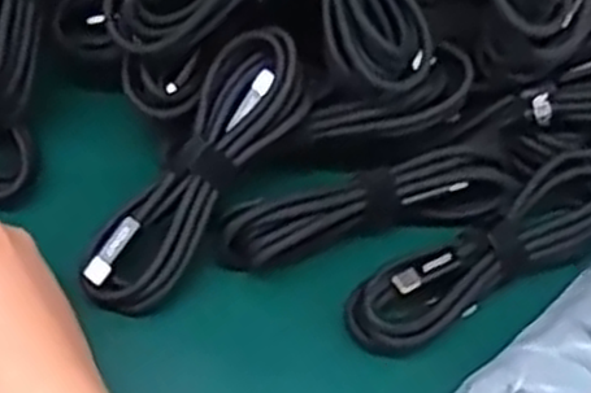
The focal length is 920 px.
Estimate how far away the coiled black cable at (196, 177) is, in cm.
33.6
